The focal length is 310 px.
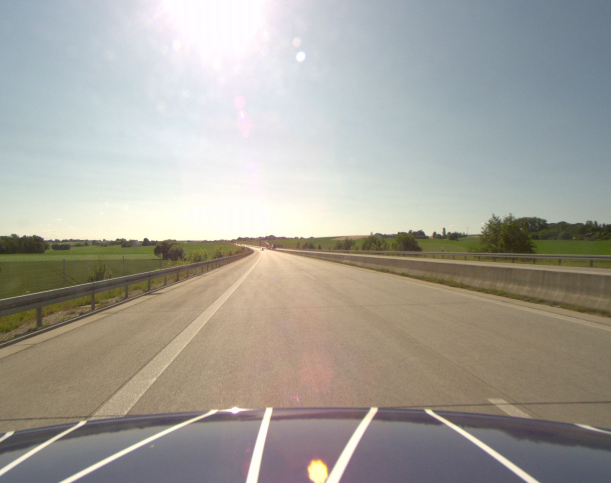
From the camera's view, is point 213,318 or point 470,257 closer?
point 213,318

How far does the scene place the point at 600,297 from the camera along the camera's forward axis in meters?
7.26

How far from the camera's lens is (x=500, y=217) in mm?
36910

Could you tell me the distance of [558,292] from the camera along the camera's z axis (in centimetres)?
824

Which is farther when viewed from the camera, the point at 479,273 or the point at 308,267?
the point at 308,267

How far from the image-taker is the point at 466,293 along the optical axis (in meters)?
10.7

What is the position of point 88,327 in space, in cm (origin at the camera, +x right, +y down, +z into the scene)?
(-507, 199, 661)

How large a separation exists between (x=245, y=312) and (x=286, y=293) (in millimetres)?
3096

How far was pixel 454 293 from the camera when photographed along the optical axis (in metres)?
10.7

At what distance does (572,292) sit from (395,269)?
9.96 metres

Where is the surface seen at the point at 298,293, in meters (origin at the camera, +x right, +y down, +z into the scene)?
(-0.33, 1.88, 11.12)

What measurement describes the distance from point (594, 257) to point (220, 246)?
59388mm

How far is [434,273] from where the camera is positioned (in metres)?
13.9

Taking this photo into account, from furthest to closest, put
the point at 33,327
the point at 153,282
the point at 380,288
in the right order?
the point at 153,282 > the point at 380,288 > the point at 33,327

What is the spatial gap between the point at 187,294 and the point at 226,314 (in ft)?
14.4

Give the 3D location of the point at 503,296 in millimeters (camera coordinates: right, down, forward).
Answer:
(5584, 1605, 9602)

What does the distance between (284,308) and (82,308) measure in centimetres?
611

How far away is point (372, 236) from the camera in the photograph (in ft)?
248

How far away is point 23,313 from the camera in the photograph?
5352 mm

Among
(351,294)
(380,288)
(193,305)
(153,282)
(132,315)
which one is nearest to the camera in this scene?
(132,315)

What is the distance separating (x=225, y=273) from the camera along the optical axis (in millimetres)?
21125

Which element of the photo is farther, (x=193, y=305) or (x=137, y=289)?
(x=137, y=289)

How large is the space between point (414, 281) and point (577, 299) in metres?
6.93
